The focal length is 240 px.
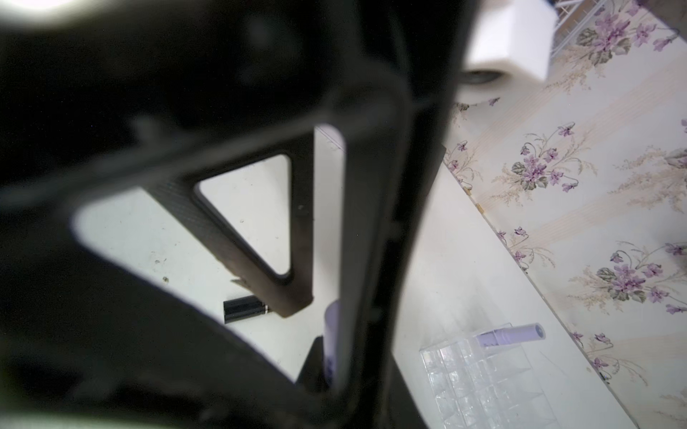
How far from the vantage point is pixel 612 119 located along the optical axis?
0.39 m

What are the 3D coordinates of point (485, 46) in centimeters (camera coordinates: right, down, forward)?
(4.0, -4.5, 6.9)

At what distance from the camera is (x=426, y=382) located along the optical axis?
11.79 inches

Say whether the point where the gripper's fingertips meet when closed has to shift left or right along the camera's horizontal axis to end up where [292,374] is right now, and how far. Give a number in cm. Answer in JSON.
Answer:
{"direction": "left", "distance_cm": 5.5}

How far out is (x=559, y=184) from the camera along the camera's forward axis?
459 mm

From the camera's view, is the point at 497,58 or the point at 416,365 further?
the point at 416,365

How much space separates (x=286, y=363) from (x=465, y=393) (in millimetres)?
240

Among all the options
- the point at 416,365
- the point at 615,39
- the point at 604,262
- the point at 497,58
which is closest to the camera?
the point at 497,58

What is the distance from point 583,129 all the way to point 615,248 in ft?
0.67

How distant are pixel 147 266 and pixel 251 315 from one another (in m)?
0.11

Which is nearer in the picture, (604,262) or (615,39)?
(615,39)

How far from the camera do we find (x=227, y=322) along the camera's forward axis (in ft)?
0.76

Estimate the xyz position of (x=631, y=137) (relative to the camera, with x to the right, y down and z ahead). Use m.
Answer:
(0.453, -0.112, 0.380)

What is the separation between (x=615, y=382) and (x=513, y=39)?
0.72 m

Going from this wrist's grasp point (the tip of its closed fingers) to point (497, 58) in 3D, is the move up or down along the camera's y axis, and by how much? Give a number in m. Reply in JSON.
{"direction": "up", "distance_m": 0.092}

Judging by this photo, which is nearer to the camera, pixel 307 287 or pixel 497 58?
pixel 497 58

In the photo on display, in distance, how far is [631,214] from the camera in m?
0.40

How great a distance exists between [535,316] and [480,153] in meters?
0.32

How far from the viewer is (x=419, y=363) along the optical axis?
1.011ft

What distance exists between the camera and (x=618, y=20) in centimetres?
36.0

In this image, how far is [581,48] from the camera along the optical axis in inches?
15.51

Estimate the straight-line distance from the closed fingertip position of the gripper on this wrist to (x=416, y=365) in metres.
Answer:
0.26

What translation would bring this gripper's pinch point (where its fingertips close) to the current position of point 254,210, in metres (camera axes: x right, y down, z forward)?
(-0.118, -0.054, 0.215)

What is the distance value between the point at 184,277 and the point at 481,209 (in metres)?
0.59

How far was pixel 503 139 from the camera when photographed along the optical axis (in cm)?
50.6

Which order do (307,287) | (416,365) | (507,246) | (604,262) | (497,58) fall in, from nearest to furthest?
(497,58), (307,287), (416,365), (604,262), (507,246)

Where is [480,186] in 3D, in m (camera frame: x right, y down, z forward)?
(0.313, -0.058, 0.559)
